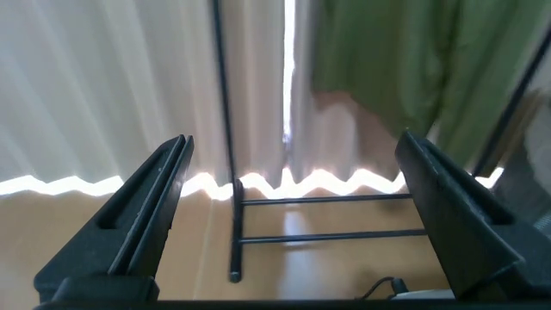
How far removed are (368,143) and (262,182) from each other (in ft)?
1.36

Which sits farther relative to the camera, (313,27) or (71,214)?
(71,214)

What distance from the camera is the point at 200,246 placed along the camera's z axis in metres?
0.89

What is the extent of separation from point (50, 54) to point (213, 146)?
526 mm

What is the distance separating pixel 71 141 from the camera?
3.193ft

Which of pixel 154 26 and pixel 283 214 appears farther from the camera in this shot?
pixel 283 214

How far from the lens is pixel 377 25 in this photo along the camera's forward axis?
0.62m

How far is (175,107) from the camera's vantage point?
0.89m

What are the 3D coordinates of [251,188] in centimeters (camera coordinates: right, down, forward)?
(-7.7, 13.2, 109.4)

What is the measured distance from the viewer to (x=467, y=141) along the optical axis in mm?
519

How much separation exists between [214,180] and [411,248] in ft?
2.31

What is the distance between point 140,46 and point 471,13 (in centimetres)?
75.2

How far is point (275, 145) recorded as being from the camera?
96.1cm

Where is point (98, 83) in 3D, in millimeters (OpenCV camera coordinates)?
(-521, -213, 846)

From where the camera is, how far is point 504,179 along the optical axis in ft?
2.72

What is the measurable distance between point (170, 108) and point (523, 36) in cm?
84.1

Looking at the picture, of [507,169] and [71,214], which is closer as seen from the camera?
[507,169]

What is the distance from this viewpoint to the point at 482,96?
0.47 meters

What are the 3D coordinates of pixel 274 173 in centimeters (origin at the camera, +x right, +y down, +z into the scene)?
(0.9, 7.1, 103.3)

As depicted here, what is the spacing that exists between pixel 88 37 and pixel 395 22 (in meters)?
0.79

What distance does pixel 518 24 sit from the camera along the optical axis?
409 millimetres
